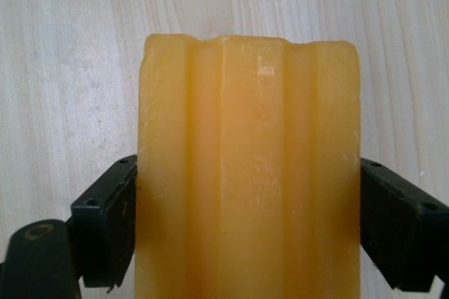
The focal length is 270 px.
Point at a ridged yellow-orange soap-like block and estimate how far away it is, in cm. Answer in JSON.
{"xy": [248, 212], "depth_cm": 7.7}
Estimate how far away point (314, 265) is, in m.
0.079
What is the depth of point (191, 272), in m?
0.079
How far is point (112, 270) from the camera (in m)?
0.069
